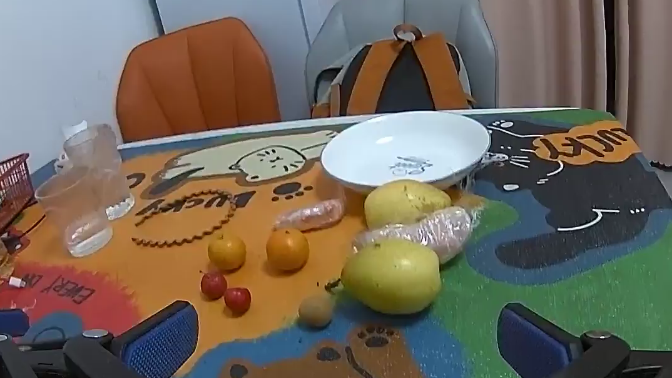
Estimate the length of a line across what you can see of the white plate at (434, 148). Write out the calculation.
True size ≈ 20.3 cm
Edge pixels: (322, 155), (489, 146)
Size in the image = √((489 − 322)² + (155 − 146)²) = 167 px
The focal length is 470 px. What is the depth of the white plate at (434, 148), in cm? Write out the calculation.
Distance = focal length × true size / size in the image = 470 × 20.3 / 167 = 57.1 cm
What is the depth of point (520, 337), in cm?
11.4
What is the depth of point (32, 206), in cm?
73.6
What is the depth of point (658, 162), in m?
1.70
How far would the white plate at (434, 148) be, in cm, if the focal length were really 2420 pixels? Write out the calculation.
Distance = focal length × true size / size in the image = 2420 × 20.3 / 167 = 294.2 cm
